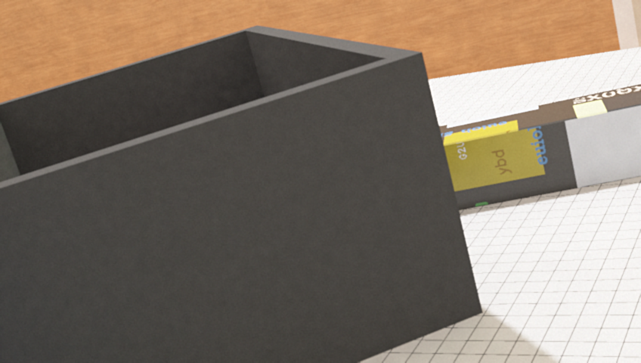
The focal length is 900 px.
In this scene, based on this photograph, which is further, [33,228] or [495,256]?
[495,256]

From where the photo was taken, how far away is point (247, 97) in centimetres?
64.4

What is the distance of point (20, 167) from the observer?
0.608 m

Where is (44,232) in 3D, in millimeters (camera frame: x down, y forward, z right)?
(19, 337, -103)

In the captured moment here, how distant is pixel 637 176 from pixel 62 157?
372 millimetres

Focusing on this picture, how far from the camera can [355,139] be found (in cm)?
36.6

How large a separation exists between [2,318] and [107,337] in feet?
0.131

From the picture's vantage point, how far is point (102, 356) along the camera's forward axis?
1.158 feet

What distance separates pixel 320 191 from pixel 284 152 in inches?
0.90

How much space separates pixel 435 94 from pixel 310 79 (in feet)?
1.142

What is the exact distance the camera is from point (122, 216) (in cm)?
34.4

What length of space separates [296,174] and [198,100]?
0.289 meters

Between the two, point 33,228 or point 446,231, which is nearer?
point 33,228

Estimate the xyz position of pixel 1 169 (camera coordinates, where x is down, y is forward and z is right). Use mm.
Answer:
(-7, 506, -180)

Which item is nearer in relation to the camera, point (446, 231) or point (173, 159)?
point (173, 159)

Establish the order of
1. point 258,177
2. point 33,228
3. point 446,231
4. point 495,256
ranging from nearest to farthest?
point 33,228 → point 258,177 → point 446,231 → point 495,256

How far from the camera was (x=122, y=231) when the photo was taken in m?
0.345

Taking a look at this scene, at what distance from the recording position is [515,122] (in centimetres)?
52.0

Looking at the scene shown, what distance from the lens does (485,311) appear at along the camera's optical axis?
15.77 inches

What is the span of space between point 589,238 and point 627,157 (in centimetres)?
8.0

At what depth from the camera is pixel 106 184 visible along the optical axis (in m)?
0.340

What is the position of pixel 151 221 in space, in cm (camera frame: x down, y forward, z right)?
(1.6, 34.8, -6.5)

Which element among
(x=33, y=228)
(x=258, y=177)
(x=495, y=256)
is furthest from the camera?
(x=495, y=256)
